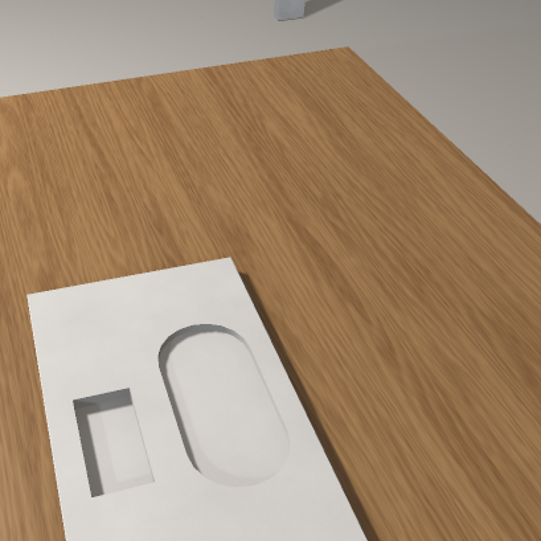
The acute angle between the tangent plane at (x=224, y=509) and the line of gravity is 90°.
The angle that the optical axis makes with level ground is 41°.
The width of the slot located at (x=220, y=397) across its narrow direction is 0.051 m.
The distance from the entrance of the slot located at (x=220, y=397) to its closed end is 0.004 m.
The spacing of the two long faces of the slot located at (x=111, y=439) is 0.029 m.
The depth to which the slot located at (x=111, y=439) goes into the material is 0.007 m.
